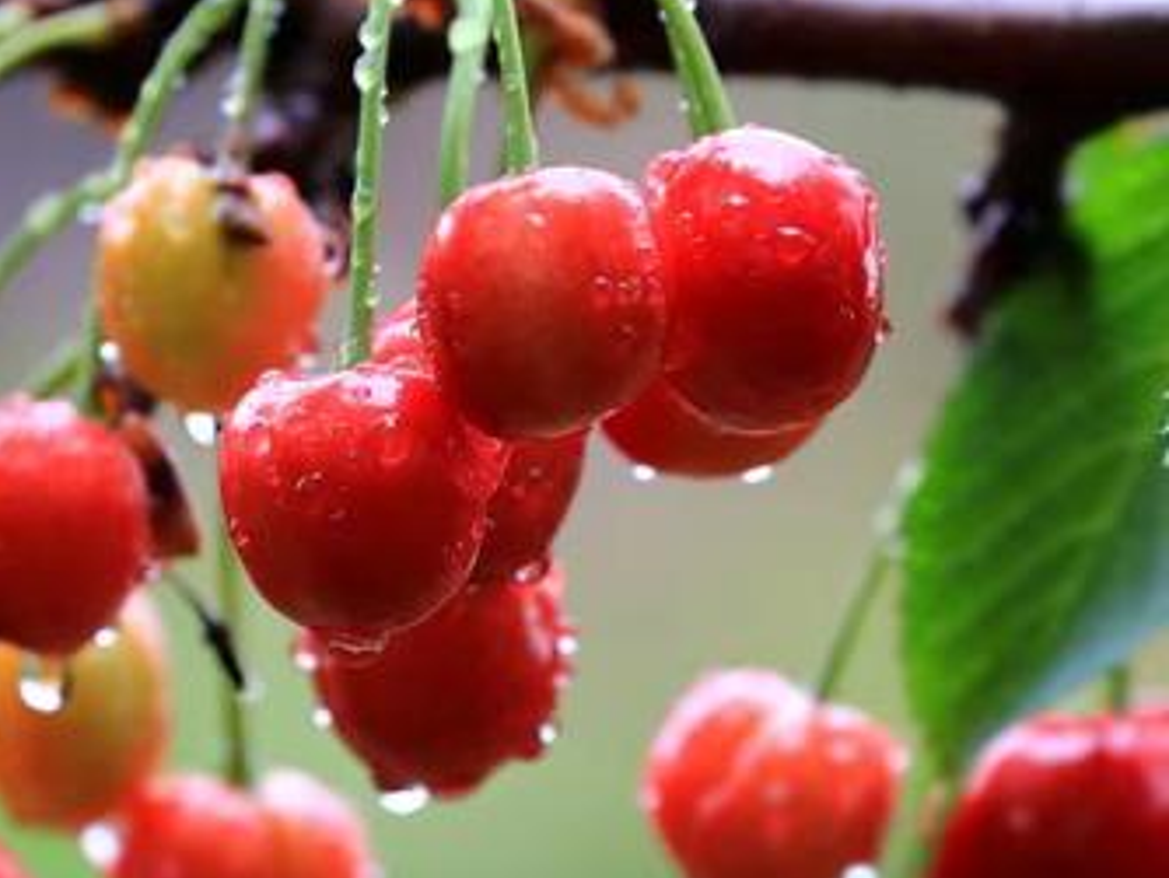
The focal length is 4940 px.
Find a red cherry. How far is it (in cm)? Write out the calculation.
Location: (768, 278)
Edge pixels: (747, 131), (782, 428)
Apparent span = √((782 - 747)² + (428 - 131)²) = 299 px
Actual span ≈ 2.0 cm
Depth = focal length · actual span / apparent span = 4940 · 2.0 / 299 = 33.0 cm
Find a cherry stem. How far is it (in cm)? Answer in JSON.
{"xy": [376, 103], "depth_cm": 32.9}
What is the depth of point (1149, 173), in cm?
42.5
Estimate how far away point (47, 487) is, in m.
0.369
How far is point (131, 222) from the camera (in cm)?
37.1
